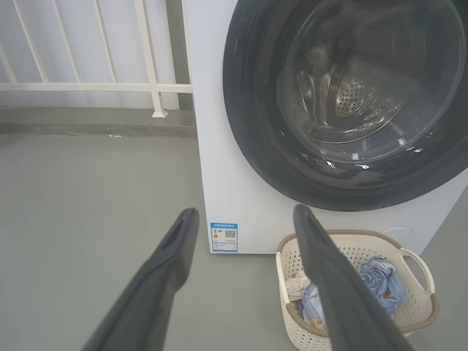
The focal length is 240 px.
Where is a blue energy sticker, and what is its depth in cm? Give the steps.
Location: (224, 230)
Edge pixels: (211, 237), (237, 238)
Apparent size = √((237 - 211)² + (238 - 237)²) = 26 px
Real size ≈ 6.1 cm
Depth = focal length · real size / apparent size = 240 · 6.1 / 26 = 56.3 cm
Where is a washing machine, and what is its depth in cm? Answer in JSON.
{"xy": [360, 93], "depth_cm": 45.3}
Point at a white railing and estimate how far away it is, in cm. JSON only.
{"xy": [149, 60], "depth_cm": 105.0}
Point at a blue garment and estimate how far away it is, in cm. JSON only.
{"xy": [380, 278], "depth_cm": 50.4}
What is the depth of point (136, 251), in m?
0.64
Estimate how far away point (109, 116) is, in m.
1.21
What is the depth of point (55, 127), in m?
1.15
